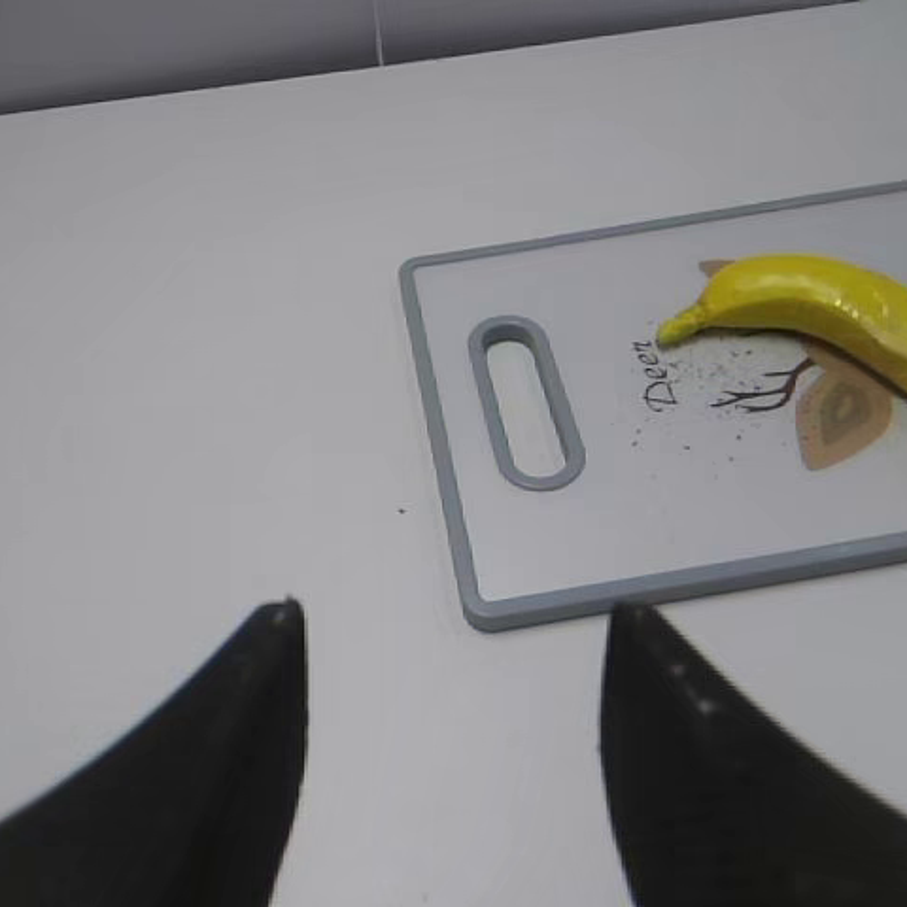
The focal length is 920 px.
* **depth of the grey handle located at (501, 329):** 19 inches.
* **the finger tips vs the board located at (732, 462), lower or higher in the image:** Lower.
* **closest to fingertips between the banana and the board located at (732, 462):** The board.
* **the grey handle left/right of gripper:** Right.
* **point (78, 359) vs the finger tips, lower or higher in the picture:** Higher.
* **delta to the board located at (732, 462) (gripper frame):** Go 5 inches right, 3 inches down and 11 inches forward.
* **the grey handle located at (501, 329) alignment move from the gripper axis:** Right: 1 inch / down: 2 inches.
